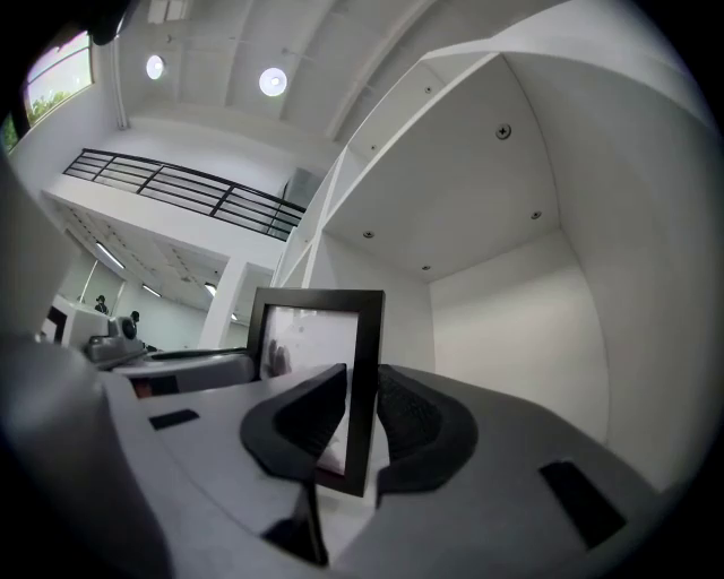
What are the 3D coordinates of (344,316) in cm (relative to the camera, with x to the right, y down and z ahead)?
(-1.3, 2.4, 12.3)

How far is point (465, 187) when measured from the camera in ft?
0.478

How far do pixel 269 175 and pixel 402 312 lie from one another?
12.621ft

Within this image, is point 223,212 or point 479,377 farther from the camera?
point 223,212

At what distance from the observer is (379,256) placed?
26.6cm

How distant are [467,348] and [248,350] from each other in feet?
0.955

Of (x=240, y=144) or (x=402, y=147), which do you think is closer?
(x=402, y=147)

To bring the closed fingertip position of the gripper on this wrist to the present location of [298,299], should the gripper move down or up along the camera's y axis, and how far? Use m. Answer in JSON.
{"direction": "up", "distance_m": 0.041}

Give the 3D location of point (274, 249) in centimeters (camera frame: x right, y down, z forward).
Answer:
(-116.5, -45.8, 211.1)

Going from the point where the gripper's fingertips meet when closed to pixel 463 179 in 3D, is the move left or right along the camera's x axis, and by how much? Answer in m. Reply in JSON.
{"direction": "right", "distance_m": 0.107}

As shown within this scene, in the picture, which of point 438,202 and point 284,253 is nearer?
point 438,202

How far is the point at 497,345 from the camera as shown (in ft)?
0.650

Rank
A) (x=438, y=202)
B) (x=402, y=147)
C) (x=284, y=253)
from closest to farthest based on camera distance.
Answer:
(x=402, y=147), (x=438, y=202), (x=284, y=253)

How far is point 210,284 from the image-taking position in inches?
104.78

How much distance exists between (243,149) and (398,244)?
4.163 meters

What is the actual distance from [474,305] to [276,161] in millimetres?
4073

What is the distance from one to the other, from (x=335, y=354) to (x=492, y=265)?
27.0 centimetres

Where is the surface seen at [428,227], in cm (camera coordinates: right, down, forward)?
(8.5, -7.1, 20.5)

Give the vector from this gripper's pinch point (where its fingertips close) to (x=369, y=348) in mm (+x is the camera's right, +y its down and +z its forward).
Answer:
(12, -8, 8)

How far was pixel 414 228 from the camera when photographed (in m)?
0.209

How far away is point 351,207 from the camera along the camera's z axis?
187mm

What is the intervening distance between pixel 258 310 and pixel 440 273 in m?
0.287

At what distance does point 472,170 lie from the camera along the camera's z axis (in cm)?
12.8

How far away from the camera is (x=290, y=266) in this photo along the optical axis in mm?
612

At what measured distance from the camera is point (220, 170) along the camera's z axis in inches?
86.30

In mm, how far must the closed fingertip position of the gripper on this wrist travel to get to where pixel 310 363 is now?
37

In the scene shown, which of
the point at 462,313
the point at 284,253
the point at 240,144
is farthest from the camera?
the point at 240,144
